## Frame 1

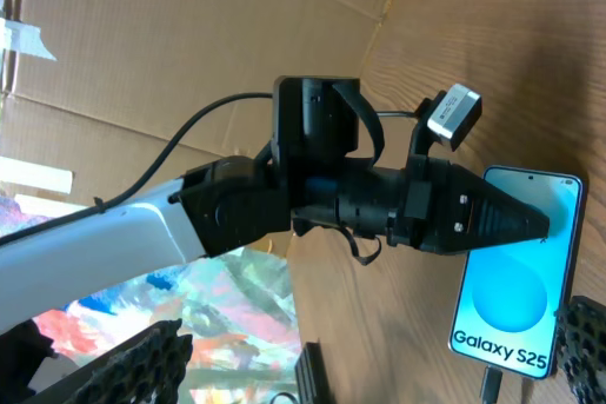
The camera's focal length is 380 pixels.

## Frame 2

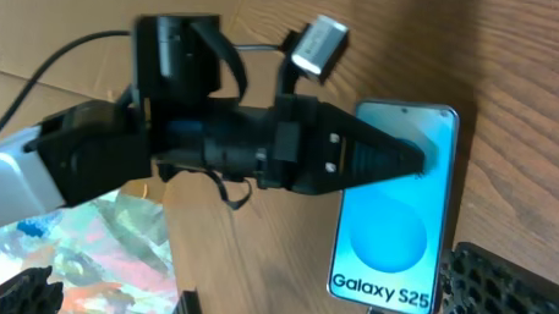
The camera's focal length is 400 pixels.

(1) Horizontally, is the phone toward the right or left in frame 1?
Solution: right
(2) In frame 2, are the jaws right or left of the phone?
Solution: left
